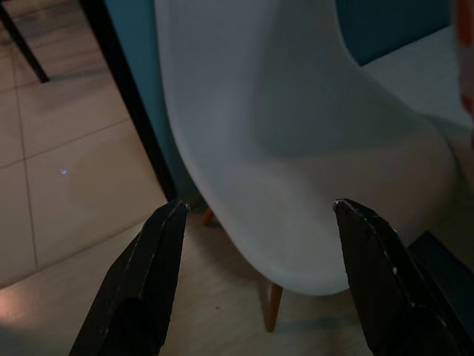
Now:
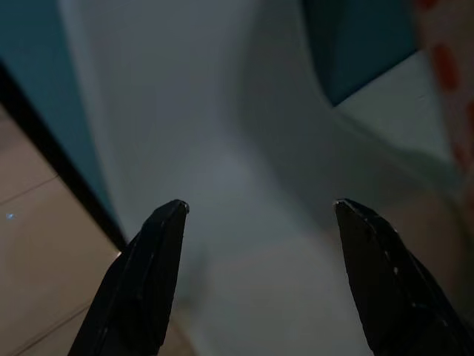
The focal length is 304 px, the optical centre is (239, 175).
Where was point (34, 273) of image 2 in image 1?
[93, 197]
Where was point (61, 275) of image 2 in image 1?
[113, 201]
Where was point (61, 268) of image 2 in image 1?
[114, 195]
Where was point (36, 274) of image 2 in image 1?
[95, 198]
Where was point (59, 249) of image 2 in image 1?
[113, 181]
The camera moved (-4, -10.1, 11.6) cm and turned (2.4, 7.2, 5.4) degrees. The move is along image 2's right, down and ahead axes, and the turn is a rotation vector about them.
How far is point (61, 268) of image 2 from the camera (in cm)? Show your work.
In image 1: (114, 195)
Lens distortion: small
With the camera's turn undone = (114, 195) rotated by (-2.4, -7.2, -5.4) degrees = (69, 224)
Shift in y = 224 - 268 = -44 px
Pixels from centre = 224 - 175 = 49 px
Depth = (focal length × move down - pixels from centre × move ahead) / shift = (304 × (-10.1) - 49 × 11.6) / (-44) = (-3070.4 - 568.4) / (-44) = -3638.8 / (-44) = 82.7 cm
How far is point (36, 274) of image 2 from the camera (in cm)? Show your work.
In image 1: (95, 198)
Lens distortion: small
With the camera's turn undone = (95, 198) rotated by (-2.4, -7.2, -5.4) degrees = (48, 229)
Shift in y = 229 - 274 = -45 px
Pixels from centre = 229 - 175 = 54 px
Depth = (focal length × move down - pixels from centre × move ahead) / shift = (304 × (-10.1) - 54 × 11.6) / (-45) = (-3070.4 - 626.4) / (-45) = -3696.8 / (-45) = 82.2 cm
